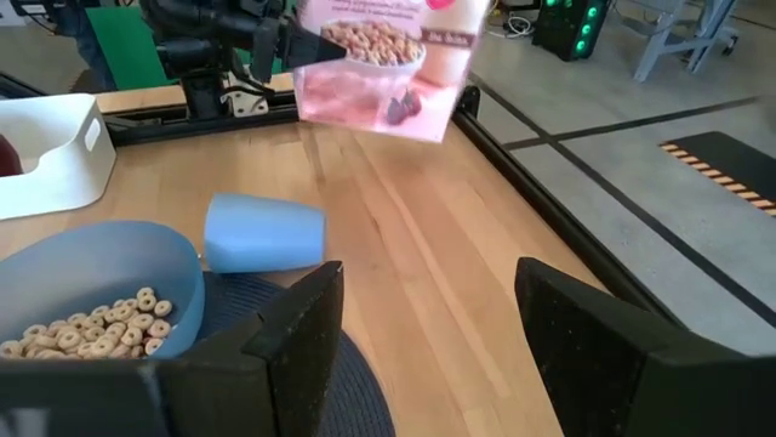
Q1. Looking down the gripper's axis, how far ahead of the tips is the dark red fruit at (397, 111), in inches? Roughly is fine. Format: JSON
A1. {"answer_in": 16}

